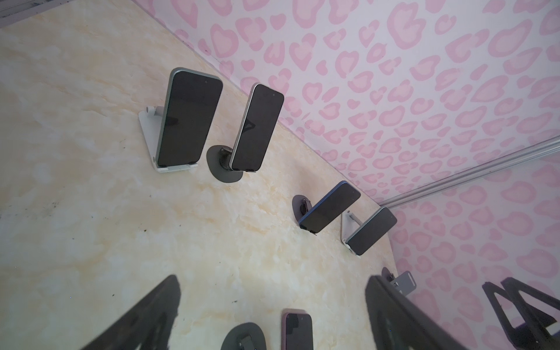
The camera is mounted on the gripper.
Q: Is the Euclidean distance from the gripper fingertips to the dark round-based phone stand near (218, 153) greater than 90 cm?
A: no
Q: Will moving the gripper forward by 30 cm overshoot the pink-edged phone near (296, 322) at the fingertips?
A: yes
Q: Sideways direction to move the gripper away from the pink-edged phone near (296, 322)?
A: left
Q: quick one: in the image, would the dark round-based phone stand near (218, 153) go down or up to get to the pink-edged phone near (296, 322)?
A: down
